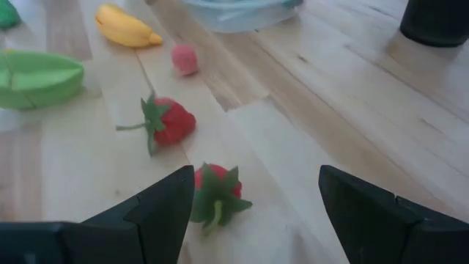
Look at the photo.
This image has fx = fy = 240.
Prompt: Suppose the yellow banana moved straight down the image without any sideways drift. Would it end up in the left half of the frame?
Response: Yes.

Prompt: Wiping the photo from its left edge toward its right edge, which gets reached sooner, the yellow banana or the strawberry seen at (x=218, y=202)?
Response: The yellow banana.

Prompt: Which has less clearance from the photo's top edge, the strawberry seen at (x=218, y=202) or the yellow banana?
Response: The yellow banana.

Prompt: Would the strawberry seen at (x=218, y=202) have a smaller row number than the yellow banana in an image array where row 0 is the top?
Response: No.

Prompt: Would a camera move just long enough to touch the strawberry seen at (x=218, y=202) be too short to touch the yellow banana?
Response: Yes.

